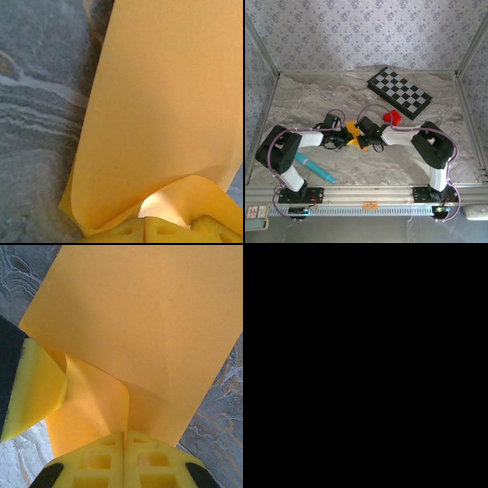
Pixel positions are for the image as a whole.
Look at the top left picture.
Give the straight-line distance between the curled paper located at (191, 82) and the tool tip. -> Distance is 5.3 centimeters.
